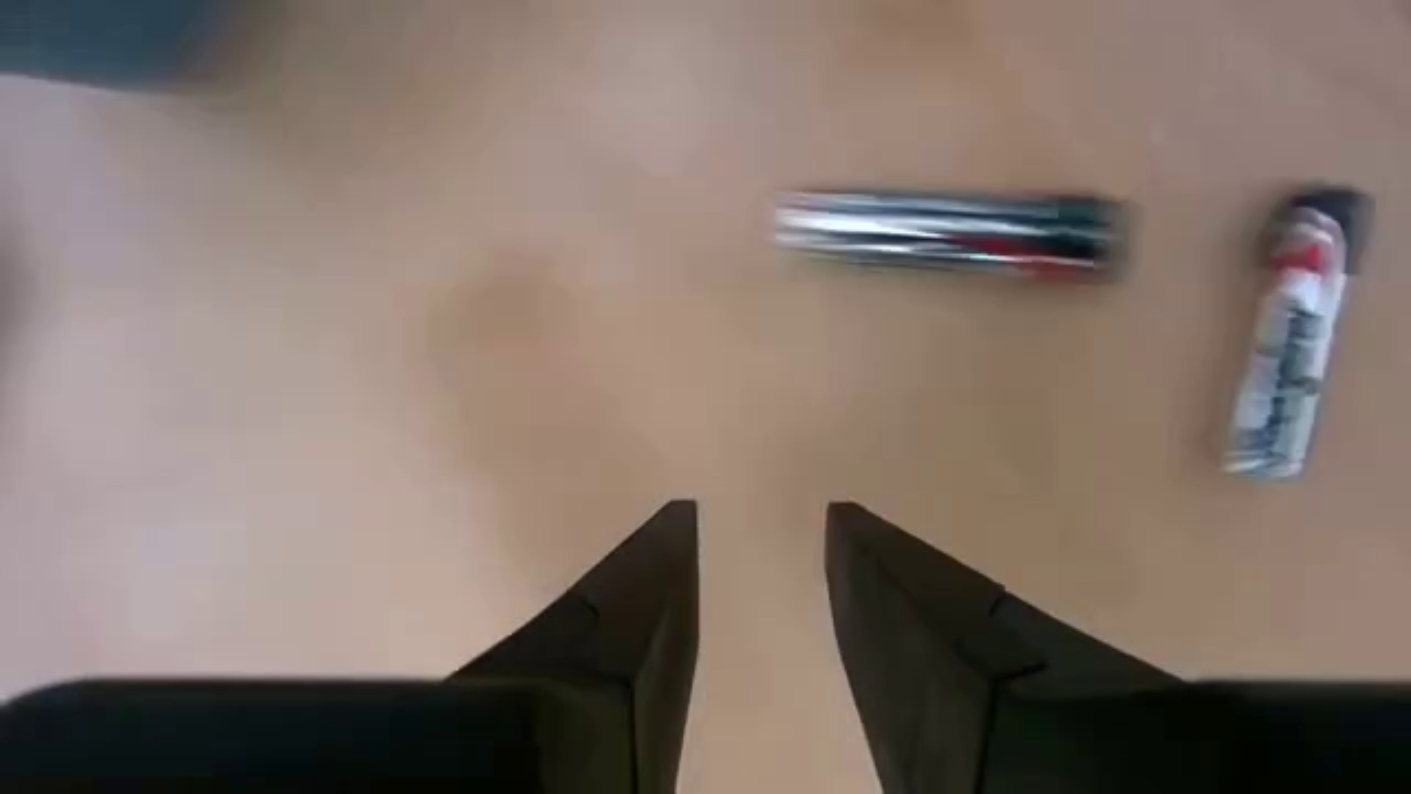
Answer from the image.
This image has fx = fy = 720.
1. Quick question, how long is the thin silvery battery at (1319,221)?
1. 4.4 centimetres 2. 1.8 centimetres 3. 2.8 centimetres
1
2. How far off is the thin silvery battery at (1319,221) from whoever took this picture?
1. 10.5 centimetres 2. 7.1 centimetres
1
